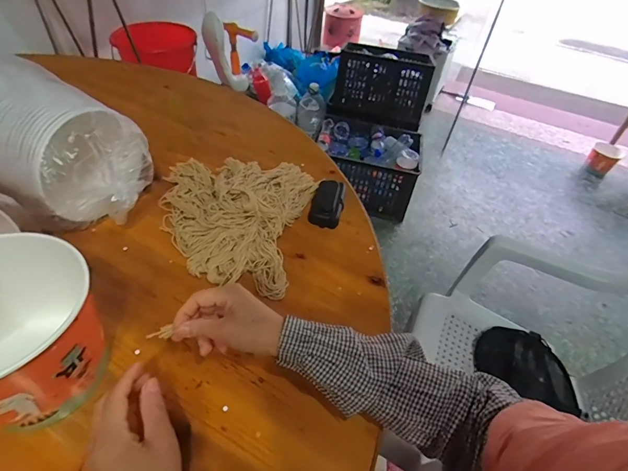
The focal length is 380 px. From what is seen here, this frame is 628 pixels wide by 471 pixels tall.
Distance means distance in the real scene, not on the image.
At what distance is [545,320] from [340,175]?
122.0cm

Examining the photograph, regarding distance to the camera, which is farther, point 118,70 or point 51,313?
point 118,70

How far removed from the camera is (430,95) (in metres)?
2.505

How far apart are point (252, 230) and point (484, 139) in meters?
2.281

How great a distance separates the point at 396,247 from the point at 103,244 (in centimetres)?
132.5

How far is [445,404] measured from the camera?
0.374 m

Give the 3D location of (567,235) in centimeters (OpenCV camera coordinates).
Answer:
(125.0, -0.1, 185.1)

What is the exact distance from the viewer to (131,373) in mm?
343

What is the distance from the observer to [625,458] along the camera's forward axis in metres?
0.222

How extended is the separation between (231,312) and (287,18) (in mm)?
2623

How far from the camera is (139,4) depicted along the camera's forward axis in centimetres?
175.1

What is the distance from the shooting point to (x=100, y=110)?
50.7 cm

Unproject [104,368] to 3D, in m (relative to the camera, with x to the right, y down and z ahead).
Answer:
(-0.238, 0.151, 0.427)

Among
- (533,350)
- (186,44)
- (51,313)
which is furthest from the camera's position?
(186,44)

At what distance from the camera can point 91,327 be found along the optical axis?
0.399 m

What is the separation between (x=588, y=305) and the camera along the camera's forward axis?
158.8 cm

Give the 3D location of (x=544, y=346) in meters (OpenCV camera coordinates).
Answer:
(0.546, 0.264, 0.892)

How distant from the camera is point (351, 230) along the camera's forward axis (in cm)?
62.2

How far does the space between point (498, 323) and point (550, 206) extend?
1327mm

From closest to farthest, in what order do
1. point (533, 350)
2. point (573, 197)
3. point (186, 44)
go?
point (533, 350) < point (186, 44) < point (573, 197)

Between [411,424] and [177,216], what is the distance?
0.434 m

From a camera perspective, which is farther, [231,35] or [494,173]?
[494,173]

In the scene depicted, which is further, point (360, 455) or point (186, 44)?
point (186, 44)
